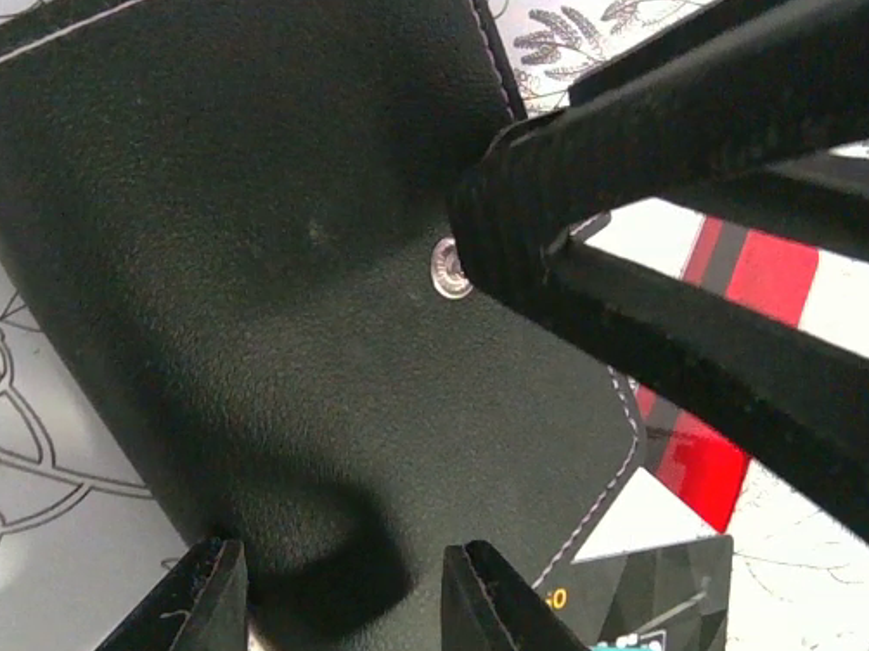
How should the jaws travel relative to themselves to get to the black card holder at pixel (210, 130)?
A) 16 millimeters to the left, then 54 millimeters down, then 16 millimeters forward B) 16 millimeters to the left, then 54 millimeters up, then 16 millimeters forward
B) 16 millimeters to the left, then 54 millimeters up, then 16 millimeters forward
